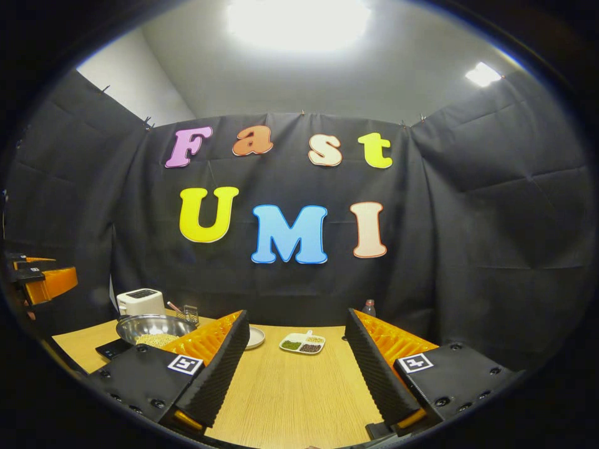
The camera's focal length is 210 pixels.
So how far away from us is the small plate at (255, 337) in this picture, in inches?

26.8 inches

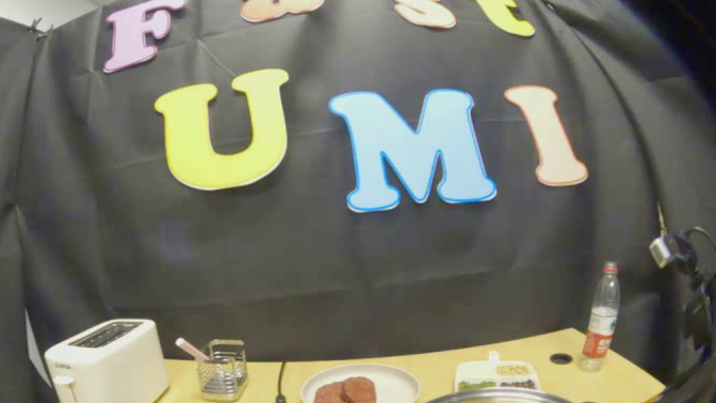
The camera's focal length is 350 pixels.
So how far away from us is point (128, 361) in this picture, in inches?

16.3 inches

